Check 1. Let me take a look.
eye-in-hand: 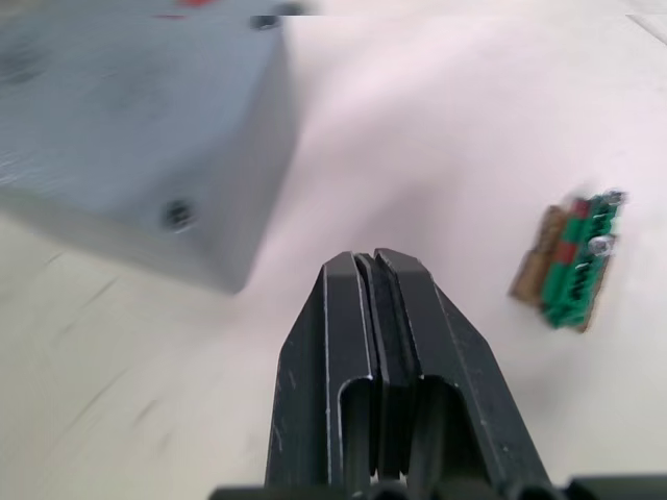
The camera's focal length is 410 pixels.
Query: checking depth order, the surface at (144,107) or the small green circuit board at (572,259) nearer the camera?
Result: surface at (144,107)
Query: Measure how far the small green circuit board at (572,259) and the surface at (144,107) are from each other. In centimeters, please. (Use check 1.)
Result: 13.6
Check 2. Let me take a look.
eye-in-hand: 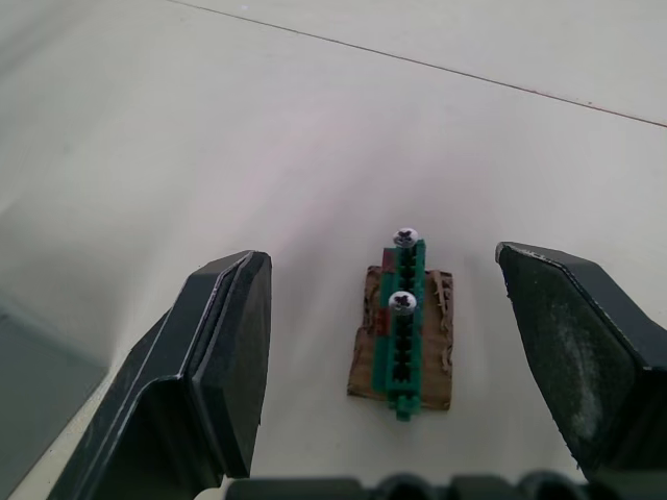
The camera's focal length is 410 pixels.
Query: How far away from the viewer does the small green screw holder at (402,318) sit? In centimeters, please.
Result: 10.9
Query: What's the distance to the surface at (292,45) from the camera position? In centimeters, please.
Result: 20.7
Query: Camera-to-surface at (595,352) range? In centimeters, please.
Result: 6.4
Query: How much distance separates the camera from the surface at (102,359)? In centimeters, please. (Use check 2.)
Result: 12.3
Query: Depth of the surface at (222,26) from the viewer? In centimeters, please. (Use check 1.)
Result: 11.6
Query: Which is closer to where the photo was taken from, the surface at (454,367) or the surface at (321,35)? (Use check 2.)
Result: surface at (454,367)
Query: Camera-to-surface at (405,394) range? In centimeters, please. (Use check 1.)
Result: 6.1
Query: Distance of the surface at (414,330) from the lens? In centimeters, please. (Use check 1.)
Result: 6.4
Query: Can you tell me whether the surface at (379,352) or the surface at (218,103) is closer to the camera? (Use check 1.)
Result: surface at (379,352)
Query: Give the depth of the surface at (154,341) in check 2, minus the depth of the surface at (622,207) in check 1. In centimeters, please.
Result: -8.6
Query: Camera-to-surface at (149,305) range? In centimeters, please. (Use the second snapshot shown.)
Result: 13.1
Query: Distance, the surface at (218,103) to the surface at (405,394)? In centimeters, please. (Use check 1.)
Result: 8.4
